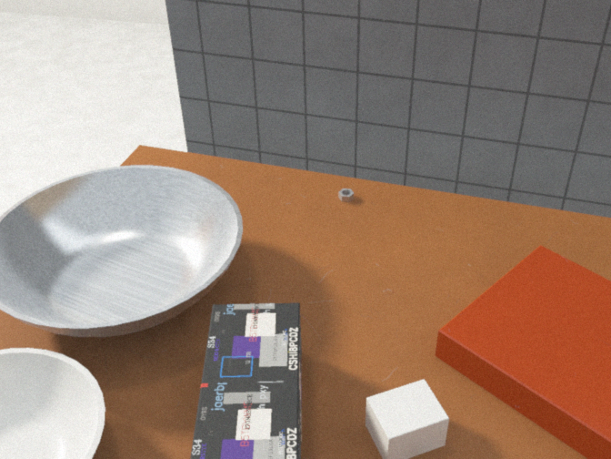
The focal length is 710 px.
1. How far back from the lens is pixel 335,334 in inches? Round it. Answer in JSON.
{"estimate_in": 16}
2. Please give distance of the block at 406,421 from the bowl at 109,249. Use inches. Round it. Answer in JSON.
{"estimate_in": 9}
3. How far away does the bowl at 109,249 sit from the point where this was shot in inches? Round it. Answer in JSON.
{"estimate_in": 18}
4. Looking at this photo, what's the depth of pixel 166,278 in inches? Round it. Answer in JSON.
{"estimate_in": 17}
